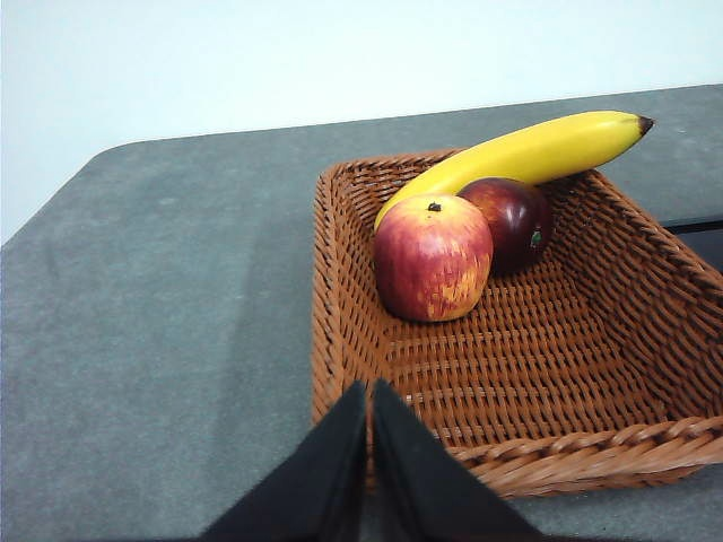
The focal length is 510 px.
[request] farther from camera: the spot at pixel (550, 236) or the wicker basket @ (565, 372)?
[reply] The spot at pixel (550, 236).
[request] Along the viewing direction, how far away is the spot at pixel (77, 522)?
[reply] 226 millimeters.
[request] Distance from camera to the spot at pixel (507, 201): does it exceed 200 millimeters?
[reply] Yes.
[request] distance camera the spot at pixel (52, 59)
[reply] 611 millimeters.
